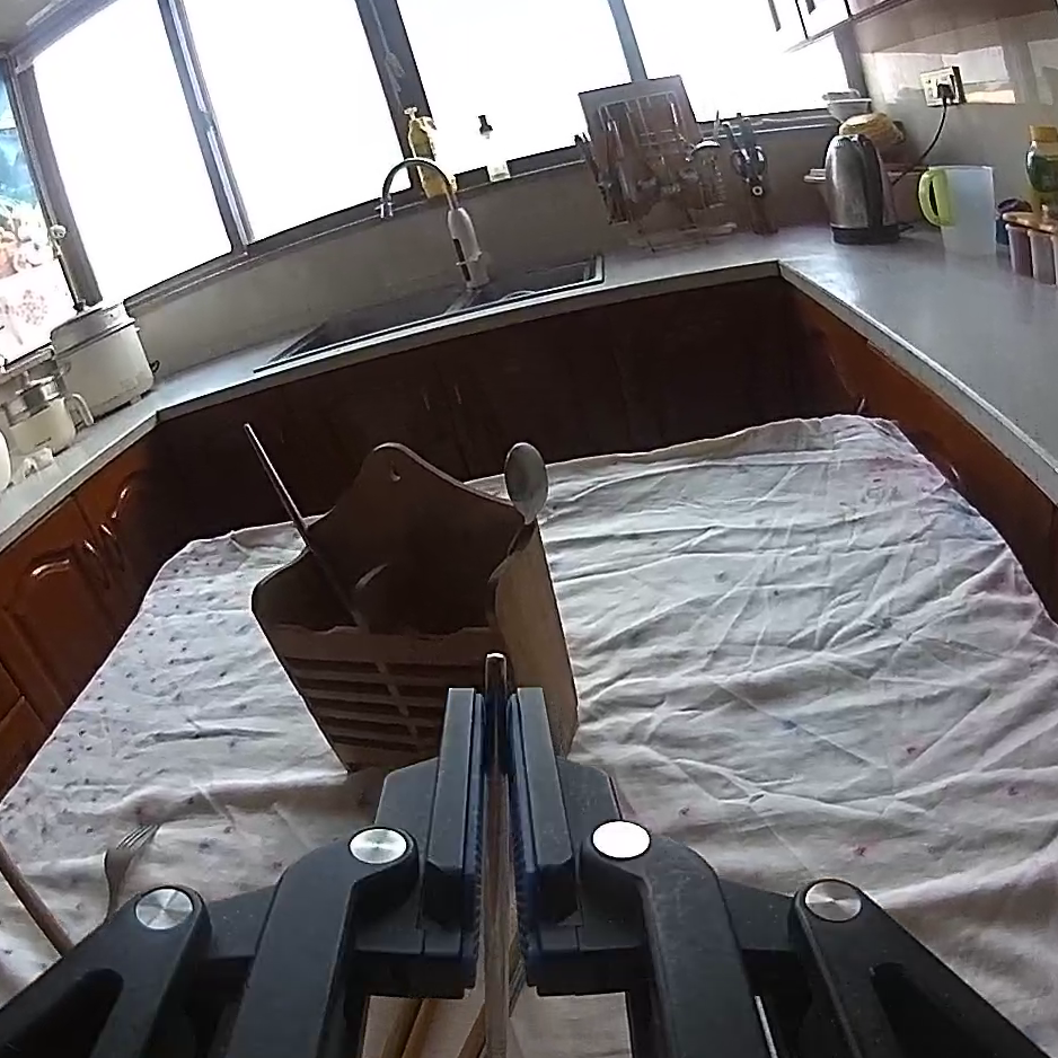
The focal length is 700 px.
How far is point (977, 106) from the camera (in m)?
0.975
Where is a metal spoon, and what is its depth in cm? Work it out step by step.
Position in the image: (526, 476)
Endpoints: (519, 442), (535, 520)
Apparent size = sqrt((535 - 519)^2 + (520 - 442)^2) = 80 px
Physical size ≈ 4.0 cm
Depth = focal length * physical size / apparent size = 700 * 4.0 / 80 = 35.0 cm
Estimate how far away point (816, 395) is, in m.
1.107
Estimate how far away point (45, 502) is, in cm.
117.2
